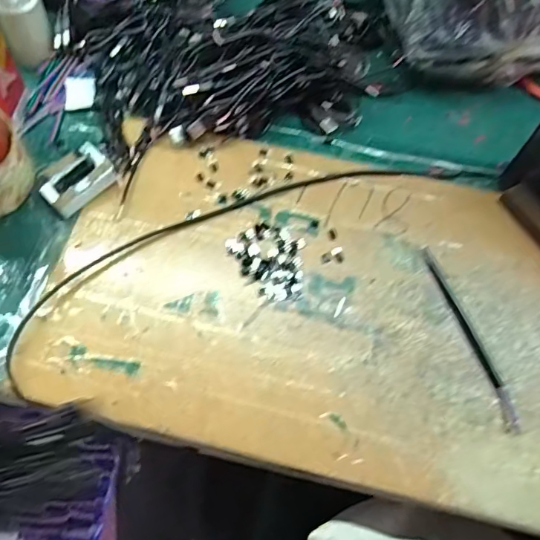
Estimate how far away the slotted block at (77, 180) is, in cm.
40.4
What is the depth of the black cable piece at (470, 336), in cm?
36.3
